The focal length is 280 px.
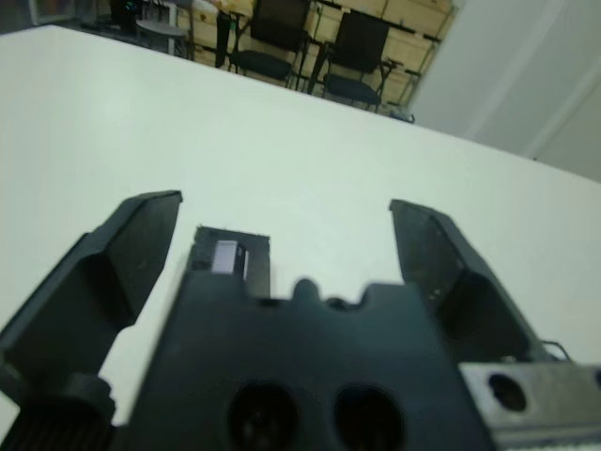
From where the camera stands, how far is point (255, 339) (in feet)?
0.152

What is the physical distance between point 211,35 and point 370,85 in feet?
4.463

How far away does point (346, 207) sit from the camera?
0.303 m

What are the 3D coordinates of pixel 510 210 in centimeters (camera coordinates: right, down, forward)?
(33.5, -2.4, 40.8)

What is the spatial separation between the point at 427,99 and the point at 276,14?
1.364 m

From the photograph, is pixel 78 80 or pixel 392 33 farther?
pixel 392 33

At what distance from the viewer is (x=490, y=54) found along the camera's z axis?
2.018 meters

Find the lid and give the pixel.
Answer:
(231, 257)

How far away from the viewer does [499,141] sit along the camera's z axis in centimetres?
238.7

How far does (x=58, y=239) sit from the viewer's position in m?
0.185

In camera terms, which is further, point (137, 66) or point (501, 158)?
point (501, 158)

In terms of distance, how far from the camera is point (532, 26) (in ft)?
6.127

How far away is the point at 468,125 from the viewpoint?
2.353 meters

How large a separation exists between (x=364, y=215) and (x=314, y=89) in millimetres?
2323

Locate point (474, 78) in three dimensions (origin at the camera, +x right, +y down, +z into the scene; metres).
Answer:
(1.479, -1.153, 2.132)

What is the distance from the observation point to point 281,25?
81.66 inches

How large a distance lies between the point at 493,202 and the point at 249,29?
2378mm

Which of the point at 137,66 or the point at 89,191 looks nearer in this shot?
the point at 89,191
